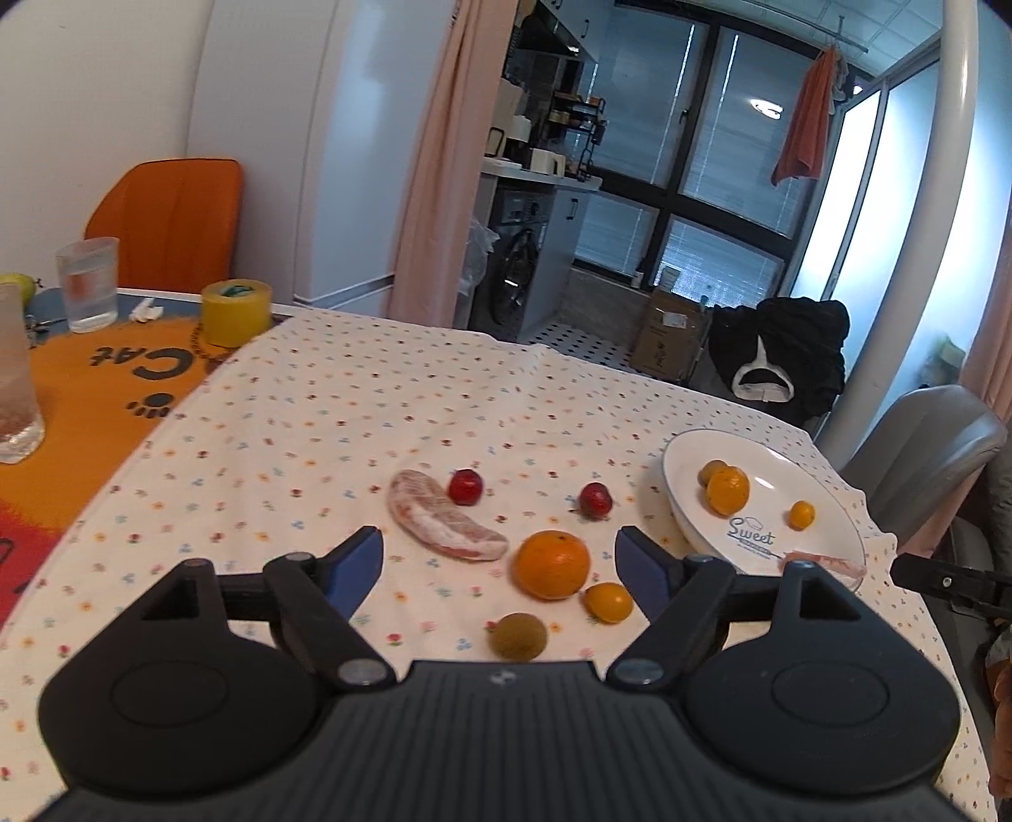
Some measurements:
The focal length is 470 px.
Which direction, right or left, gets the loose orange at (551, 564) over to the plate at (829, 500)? right
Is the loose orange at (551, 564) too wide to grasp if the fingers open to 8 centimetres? nope
